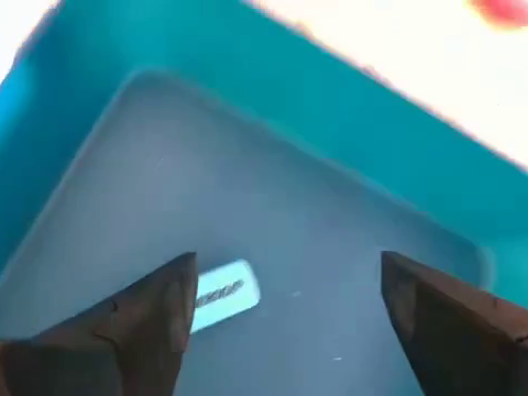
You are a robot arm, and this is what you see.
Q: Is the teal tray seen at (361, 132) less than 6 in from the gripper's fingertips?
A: Yes.
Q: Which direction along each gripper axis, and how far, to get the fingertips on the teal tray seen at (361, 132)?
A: Right: 1.7 in, then up: 1.1 in, then forward: 3.1 in.
